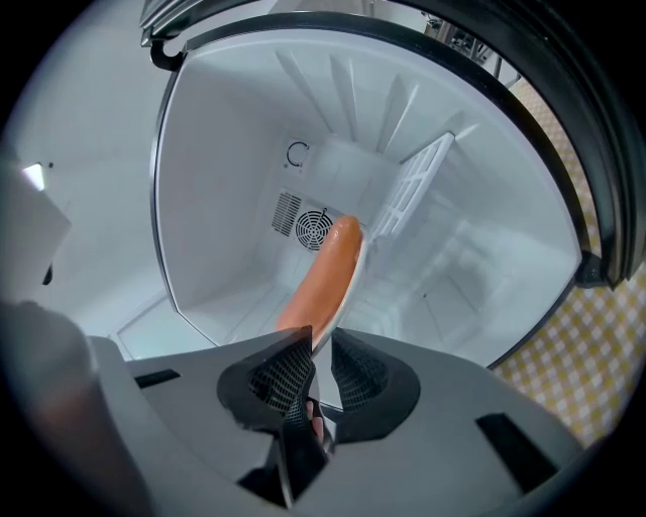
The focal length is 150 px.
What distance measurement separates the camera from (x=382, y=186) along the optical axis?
23.6 centimetres

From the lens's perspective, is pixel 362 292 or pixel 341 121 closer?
pixel 341 121

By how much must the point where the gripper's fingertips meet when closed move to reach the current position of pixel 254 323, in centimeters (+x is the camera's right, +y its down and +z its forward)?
(-12.7, 8.3, 16.4)

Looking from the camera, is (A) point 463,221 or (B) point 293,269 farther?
(B) point 293,269

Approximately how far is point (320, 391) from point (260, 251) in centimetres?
32.3

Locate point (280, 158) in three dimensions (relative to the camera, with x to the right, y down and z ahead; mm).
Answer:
(-83, -186, 260)

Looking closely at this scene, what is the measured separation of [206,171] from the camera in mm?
155

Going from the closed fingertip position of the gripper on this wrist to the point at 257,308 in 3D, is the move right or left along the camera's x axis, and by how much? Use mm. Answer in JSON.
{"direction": "left", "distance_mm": 132}

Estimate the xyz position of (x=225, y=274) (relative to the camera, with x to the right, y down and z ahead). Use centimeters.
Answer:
(-21.2, 4.3, 29.8)

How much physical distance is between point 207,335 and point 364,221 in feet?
1.154

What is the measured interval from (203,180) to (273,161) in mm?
142

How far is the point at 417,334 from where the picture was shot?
231mm

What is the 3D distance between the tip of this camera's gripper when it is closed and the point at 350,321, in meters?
0.290

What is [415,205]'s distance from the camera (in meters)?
0.095

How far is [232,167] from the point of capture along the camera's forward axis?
0.622 feet

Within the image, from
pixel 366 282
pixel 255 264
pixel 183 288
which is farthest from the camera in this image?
pixel 255 264

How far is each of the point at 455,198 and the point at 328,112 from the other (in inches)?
9.11

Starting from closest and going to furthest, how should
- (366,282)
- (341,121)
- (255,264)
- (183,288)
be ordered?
(341,121) → (183,288) → (366,282) → (255,264)

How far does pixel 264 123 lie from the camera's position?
0.182m

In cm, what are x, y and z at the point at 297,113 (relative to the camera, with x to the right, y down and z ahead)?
(-3.5, -19.3, 16.3)

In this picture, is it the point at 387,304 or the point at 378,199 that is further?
the point at 387,304

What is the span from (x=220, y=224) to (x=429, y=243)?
1.241ft

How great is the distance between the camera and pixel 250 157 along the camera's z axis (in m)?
0.208

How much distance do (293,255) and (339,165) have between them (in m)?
0.213

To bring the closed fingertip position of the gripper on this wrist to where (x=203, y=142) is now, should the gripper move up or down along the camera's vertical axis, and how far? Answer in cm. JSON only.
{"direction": "up", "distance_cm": 18.5}

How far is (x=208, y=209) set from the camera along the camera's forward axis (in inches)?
7.55

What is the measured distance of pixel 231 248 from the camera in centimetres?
28.7
